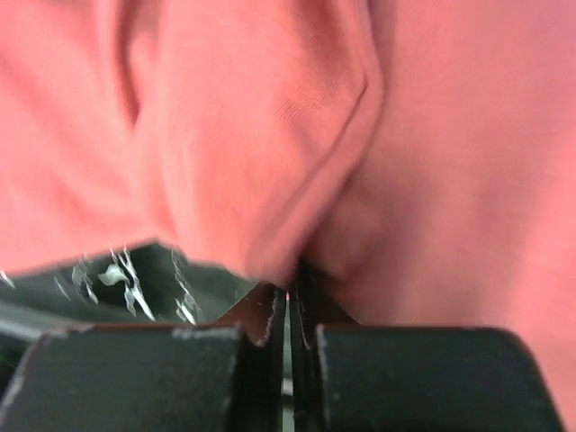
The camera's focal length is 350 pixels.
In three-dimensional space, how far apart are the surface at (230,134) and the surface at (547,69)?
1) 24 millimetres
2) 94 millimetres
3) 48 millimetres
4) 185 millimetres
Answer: 2)
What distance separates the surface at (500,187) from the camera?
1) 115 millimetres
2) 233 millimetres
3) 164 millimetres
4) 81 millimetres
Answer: 1)
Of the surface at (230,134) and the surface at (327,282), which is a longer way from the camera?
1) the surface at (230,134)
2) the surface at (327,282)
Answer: 2)
